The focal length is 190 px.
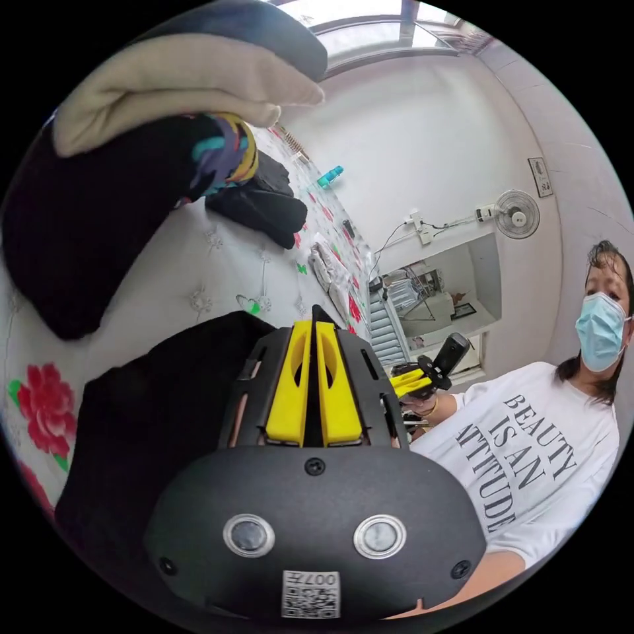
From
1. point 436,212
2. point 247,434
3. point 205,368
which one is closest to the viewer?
point 247,434

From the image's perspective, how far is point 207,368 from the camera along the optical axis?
183 mm

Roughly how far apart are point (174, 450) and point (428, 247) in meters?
1.971

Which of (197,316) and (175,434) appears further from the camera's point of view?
(197,316)

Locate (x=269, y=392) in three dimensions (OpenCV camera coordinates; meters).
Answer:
(-0.021, 0.029, 0.074)

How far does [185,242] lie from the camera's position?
203 millimetres

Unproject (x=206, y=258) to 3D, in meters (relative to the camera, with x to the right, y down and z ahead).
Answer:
(-0.161, -0.092, 0.229)

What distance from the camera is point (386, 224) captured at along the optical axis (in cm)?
146.2

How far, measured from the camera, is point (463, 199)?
1.126 metres

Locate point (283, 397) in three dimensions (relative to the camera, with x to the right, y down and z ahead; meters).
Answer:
(-0.015, 0.031, 0.072)

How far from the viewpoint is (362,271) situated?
1290 millimetres

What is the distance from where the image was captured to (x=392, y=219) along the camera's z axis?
4.665 feet

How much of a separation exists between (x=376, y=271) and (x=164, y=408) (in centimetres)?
177.9

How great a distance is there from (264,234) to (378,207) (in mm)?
1446

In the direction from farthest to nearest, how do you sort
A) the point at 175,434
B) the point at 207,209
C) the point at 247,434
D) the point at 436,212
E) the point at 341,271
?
the point at 436,212 > the point at 341,271 > the point at 207,209 > the point at 175,434 > the point at 247,434

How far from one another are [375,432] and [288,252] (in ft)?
1.484

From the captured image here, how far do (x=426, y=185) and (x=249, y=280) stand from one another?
173.8 centimetres

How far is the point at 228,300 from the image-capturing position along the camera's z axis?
0.798ft

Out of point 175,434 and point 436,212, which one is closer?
point 175,434

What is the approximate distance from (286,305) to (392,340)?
2.028 metres

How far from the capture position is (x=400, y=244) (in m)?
1.533

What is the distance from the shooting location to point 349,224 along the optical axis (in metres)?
1.438

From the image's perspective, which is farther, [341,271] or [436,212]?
[436,212]
